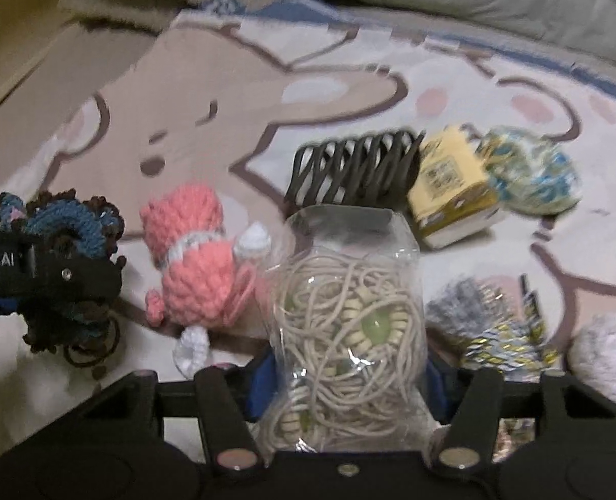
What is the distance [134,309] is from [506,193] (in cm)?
28.0

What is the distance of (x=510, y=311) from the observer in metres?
0.176

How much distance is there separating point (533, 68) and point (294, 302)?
1.389 ft

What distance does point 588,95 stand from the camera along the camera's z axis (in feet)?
1.052

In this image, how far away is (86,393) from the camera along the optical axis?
0.212 metres

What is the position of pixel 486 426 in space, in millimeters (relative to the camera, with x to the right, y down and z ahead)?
(33, 34, 61)

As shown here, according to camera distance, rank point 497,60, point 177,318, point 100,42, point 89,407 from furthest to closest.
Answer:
point 100,42
point 497,60
point 177,318
point 89,407

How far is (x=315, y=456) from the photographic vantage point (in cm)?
5.7

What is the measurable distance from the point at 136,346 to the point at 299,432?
0.162m

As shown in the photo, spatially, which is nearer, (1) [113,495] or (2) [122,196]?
(1) [113,495]

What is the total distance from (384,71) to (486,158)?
0.571 feet

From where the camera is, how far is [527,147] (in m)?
0.256

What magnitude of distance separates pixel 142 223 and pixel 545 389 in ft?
0.959

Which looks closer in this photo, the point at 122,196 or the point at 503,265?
the point at 503,265

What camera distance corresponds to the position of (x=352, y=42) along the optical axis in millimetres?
401

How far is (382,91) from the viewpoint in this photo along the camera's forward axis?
0.345 meters

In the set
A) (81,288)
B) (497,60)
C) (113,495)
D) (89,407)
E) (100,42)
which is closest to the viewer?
(113,495)

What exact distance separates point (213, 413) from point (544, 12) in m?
0.669

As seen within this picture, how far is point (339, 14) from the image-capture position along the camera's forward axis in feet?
1.508

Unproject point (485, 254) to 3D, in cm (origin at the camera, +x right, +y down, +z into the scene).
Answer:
(11.8, 0.3, 23.3)

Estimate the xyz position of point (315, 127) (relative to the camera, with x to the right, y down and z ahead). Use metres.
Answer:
(0.005, -0.110, 0.330)

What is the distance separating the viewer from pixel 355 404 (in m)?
0.112

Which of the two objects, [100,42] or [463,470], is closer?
[463,470]
